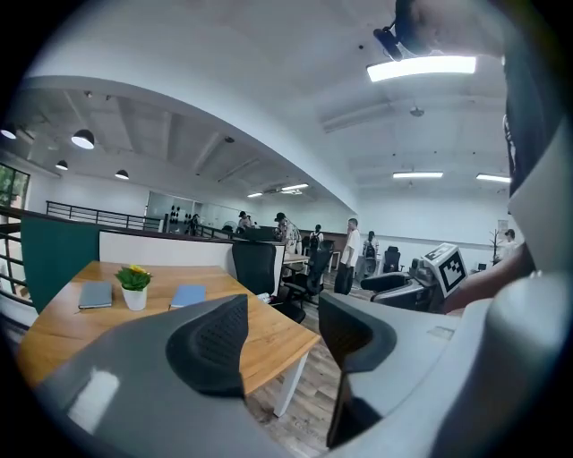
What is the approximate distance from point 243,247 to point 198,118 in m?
1.404

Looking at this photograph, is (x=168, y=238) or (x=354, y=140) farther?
(x=354, y=140)

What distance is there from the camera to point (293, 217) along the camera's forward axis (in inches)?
219.69

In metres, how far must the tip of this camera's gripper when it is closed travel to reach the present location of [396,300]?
0.191

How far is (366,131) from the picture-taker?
7.127 ft

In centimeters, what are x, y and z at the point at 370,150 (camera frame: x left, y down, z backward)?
(-202.5, -188.0, -269.2)

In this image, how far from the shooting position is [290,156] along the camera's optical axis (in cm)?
178.2

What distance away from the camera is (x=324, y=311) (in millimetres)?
82

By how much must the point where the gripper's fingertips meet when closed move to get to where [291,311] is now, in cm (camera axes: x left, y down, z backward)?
(-3.7, 69.7, -98.7)

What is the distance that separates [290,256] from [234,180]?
15.417 feet

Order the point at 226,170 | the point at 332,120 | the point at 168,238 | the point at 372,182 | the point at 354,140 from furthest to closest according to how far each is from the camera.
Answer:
the point at 226,170 > the point at 372,182 > the point at 354,140 > the point at 332,120 > the point at 168,238

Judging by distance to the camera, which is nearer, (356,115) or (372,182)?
(356,115)

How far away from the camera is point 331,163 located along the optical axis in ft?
9.127

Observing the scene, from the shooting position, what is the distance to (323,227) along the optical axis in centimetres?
500.0

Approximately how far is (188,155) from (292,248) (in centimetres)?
466.3

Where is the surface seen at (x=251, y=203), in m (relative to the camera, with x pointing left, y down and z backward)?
(1.504, -1.060, -5.604)

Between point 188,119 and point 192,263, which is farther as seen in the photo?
point 188,119

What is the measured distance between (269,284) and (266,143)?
1.614 metres

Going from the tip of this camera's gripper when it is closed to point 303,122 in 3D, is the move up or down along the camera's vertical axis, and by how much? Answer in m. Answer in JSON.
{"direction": "up", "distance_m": 1.909}

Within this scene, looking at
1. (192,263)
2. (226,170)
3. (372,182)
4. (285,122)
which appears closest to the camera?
(192,263)

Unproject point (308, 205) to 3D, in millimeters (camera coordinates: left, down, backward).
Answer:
(-896, -937, -5395)

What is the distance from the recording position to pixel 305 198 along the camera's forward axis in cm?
547.9

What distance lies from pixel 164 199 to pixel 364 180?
7.343 m

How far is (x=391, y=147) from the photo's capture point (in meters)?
2.356

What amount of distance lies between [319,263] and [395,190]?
386.8cm

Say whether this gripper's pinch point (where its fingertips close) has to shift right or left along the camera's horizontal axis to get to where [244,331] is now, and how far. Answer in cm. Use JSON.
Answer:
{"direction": "left", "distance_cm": 3.8}

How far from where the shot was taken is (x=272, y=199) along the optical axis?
5.700m
